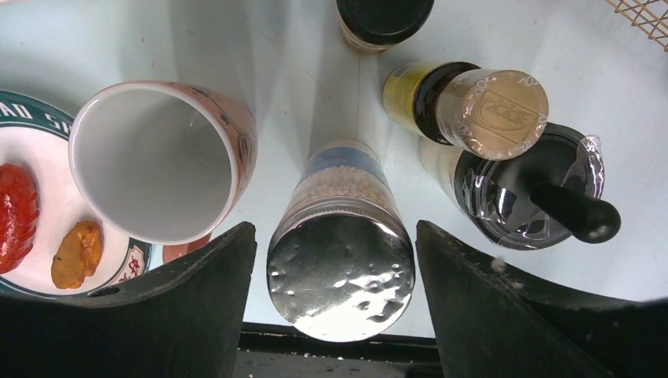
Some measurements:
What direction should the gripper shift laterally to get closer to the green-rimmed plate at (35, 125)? Left
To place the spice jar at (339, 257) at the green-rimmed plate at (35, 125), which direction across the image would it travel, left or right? Left
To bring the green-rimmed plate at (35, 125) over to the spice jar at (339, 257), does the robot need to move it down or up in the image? Down
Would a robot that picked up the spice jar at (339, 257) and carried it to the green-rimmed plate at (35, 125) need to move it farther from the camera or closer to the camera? Farther
